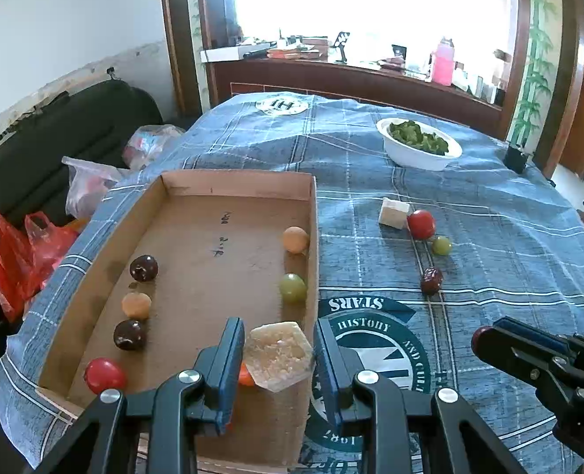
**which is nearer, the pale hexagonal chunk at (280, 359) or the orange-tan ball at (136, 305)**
It looks like the pale hexagonal chunk is nearer.

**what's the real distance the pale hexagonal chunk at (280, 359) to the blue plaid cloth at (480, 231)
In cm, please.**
I'd say 32.8 cm.

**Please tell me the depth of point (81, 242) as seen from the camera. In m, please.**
Around 0.257 m.

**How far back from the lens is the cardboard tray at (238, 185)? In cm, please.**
Looks like 32.7 cm.

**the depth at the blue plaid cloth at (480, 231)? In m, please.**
About 0.300 m.

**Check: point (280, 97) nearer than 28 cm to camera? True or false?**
False

